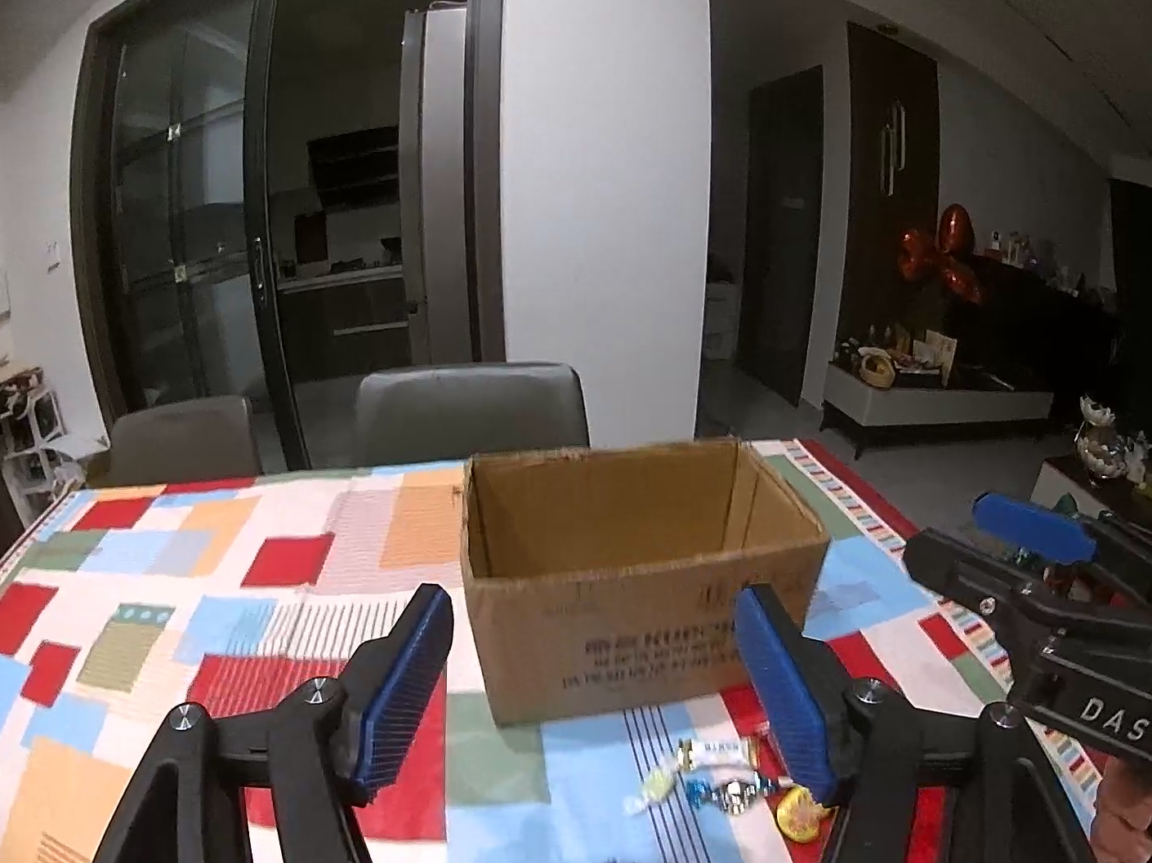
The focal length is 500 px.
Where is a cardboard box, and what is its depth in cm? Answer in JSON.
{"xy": [641, 577], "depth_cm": 27.3}
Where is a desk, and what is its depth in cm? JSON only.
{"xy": [192, 602], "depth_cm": 40.7}
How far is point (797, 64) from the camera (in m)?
2.103
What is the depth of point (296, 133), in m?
2.449
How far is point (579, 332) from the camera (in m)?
1.412
